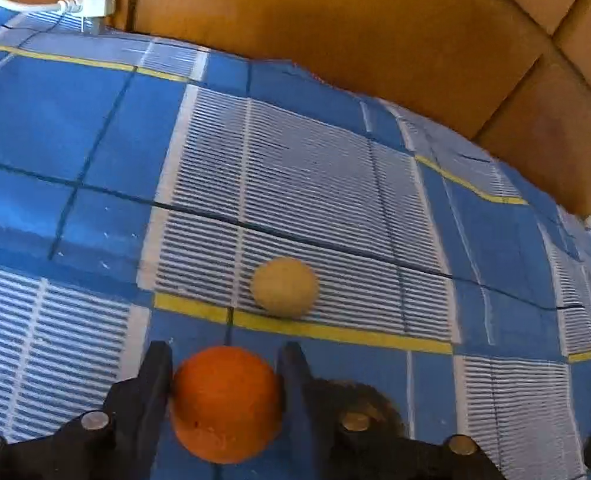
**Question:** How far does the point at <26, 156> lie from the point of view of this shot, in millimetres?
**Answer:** 137 millimetres.

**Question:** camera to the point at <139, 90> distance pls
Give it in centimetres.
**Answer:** 19.7 centimetres.

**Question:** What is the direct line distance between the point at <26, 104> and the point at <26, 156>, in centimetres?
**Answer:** 4.4 centimetres.

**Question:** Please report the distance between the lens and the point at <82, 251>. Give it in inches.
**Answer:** 5.1 inches.

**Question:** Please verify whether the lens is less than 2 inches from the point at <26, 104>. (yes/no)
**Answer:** No.

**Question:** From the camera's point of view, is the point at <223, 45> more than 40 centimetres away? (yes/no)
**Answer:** No.

